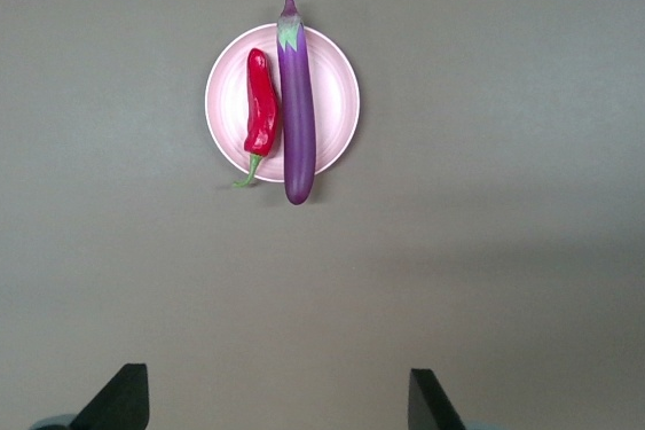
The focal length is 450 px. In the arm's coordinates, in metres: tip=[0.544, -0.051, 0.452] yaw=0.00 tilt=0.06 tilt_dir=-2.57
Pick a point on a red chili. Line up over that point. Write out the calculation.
Red chili: pixel (261, 94)
Spot straight below the gripper: (315, 232)
Error right in the picture ≈ -0.061 m
Error up in the picture ≈ 0.178 m
Picture right, in the arm's axes = (cos(yaw), sin(yaw)) = (cos(0.00), sin(0.00)) = (1.000, 0.000)
Picture up, in the arm's axes = (-sin(yaw), cos(yaw)) = (0.000, 1.000)
Move = error right * picture right + error up * picture up = -0.061 * (1.000, 0.000) + 0.178 * (0.000, 1.000) = (-0.061, 0.178) m
New position = tip + move = (0.544, -0.051) + (-0.061, 0.178) = (0.483, 0.127) m
Length of the move = sqrt((-0.061)^2 + 0.178^2) = 0.188 m
Lined up to begin with (within 0.02 m)? 0.188 >= 0.02, so no
